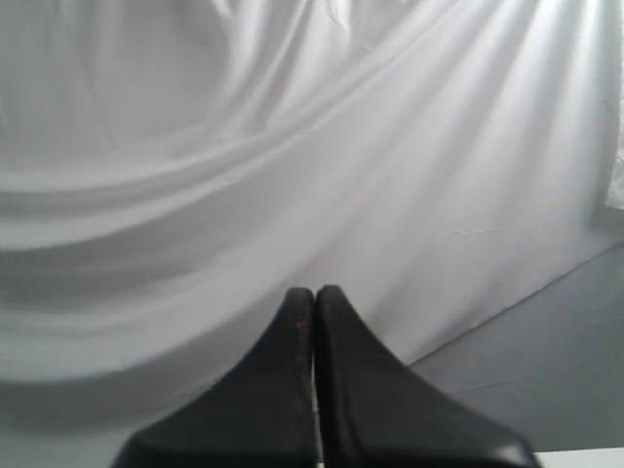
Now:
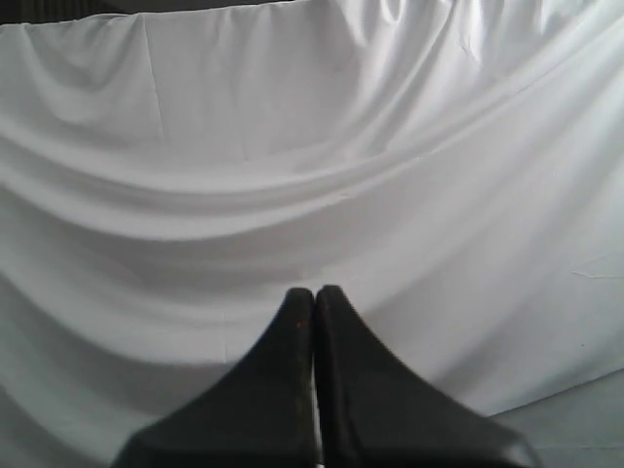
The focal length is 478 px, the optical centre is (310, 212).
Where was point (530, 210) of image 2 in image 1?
[409, 177]
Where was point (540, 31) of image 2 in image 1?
[401, 1]
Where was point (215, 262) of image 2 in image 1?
[93, 266]
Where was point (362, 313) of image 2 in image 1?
[259, 297]
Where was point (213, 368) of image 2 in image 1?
[106, 377]
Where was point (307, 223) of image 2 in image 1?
[192, 213]
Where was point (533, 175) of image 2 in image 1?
[408, 142]
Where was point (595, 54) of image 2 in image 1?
[454, 20]
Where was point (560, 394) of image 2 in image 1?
[447, 343]
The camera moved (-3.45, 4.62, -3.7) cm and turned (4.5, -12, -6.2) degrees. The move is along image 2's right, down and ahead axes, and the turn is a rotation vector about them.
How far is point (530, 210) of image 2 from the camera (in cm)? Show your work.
In image 1: (409, 177)
Lens distortion: small
Corrected for the turn = (409, 177) rotated by (-4.5, 12, 6.2) degrees = (521, 231)
Shift in y = 231 - 210 = 21 px
Pixels from centre = 231 - 212 = 19 px
Depth = (focal length · move down - pixels from centre · move ahead) / shift = (478 · 4.62 - 19 · (-3.7)) / 21 = (2208.36 - (-70.3)) / 21 = 2278.66 / 21 = 108.5 cm
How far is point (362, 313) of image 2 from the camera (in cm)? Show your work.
In image 1: (259, 297)
Lens distortion: small
Corrected for the turn = (259, 297) rotated by (-4.5, 12, 6.2) degrees = (348, 335)
Shift in y = 335 - 313 = 22 px
Pixels from centre = 335 - 212 = 123 px
Depth = (focal length · move down - pixels from centre · move ahead) / shift = (478 · 4.62 - 123 · (-3.7)) / 22 = (2208.36 - (-455.1)) / 22 = 2663.46 / 22 = 121.1 cm
